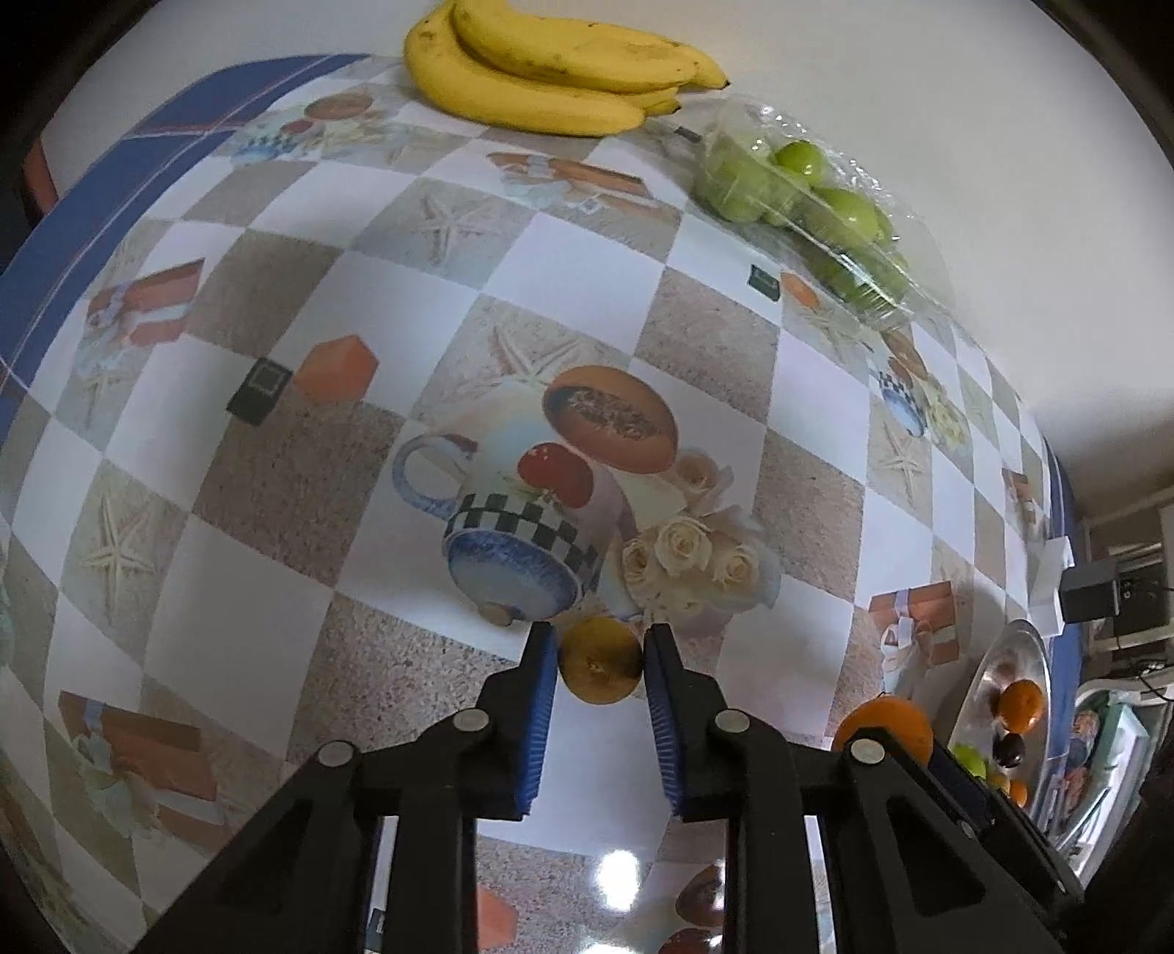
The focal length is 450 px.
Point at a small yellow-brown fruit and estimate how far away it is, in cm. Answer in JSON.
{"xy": [601, 664], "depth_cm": 11.8}
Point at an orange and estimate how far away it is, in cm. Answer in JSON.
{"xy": [884, 722], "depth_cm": 10.6}
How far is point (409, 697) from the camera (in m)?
0.121
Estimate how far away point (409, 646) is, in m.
0.125
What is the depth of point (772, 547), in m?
0.170
